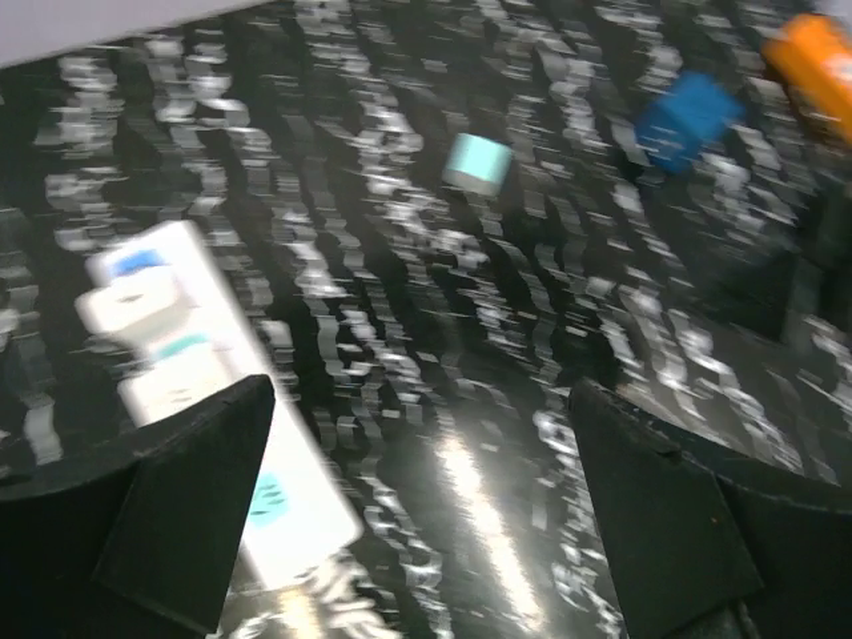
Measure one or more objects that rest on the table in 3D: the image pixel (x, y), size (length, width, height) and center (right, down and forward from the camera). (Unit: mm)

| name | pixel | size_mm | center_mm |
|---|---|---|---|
| light teal cube | [478, 165] | [60, 58, 27] | [52, -154, 503] |
| blue cube | [674, 131] | [68, 66, 60] | [258, -196, 522] |

